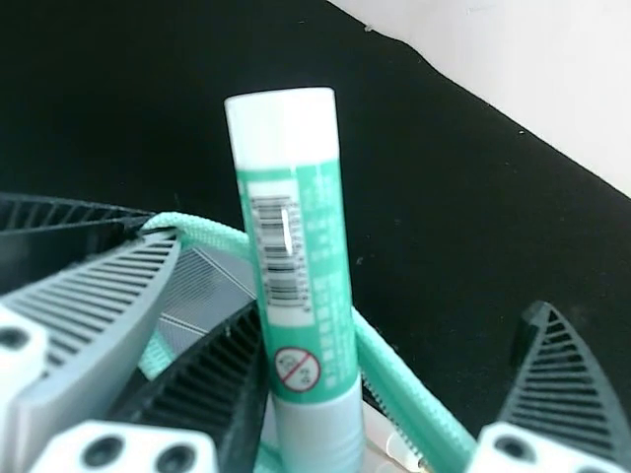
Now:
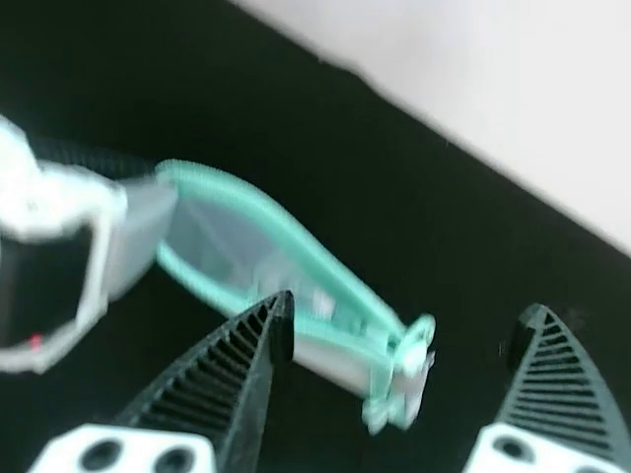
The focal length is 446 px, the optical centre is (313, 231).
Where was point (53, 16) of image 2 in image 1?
out of view
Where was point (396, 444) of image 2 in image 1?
out of view
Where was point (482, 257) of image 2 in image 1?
[562, 293]
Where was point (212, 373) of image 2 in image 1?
on the gripper
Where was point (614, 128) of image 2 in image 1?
out of view
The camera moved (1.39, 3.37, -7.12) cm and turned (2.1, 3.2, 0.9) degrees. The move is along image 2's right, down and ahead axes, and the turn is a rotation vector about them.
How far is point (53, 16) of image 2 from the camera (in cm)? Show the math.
In image 1: out of view, so can't triangulate
Depth by eye ≈ 55.0 cm
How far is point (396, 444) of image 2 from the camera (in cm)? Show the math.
In image 1: out of view, so can't triangulate
Depth by eye ≈ 34.7 cm
